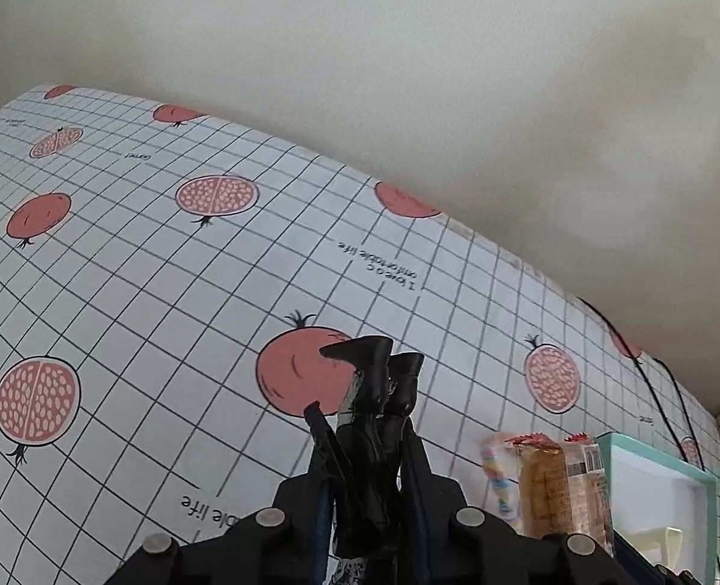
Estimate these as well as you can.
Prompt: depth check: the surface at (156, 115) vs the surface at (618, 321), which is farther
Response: surface at (618, 321)

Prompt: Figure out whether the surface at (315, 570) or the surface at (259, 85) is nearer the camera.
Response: surface at (315, 570)

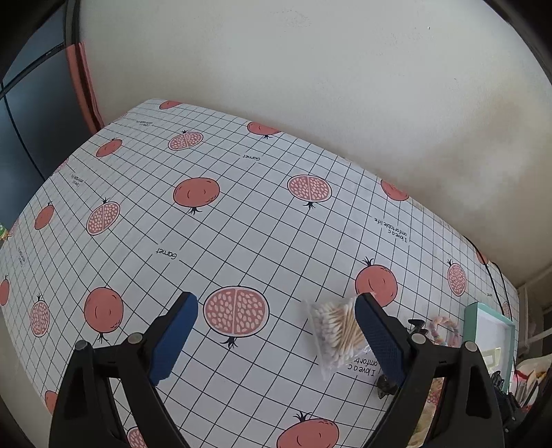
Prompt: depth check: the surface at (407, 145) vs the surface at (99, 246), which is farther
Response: surface at (407, 145)

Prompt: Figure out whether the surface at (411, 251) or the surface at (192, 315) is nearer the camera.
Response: surface at (192, 315)

